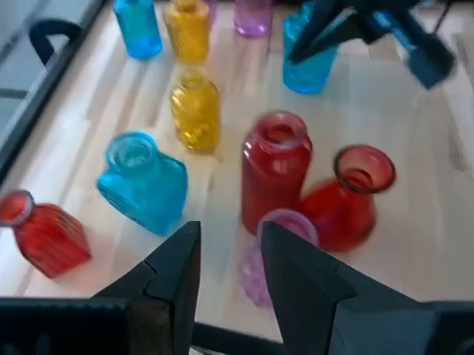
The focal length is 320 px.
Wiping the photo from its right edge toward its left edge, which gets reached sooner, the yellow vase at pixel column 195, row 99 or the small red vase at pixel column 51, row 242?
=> the yellow vase
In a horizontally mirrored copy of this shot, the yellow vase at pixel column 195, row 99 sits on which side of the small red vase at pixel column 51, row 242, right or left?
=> left
